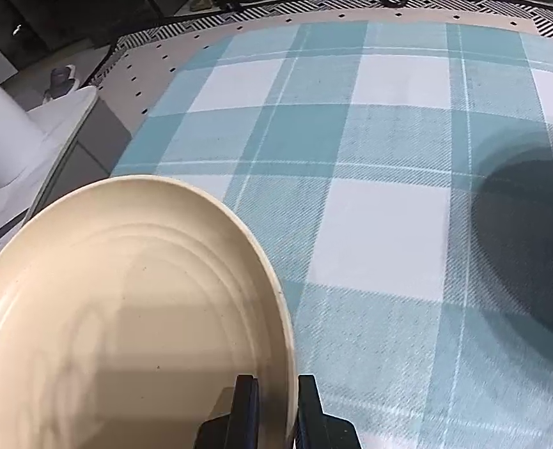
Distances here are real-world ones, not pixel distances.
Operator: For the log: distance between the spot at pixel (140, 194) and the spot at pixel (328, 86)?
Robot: 19.7 cm
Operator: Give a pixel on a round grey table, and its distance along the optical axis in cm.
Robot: not in frame
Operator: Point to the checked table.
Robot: (357, 208)
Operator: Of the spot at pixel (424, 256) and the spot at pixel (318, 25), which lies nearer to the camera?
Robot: the spot at pixel (424, 256)
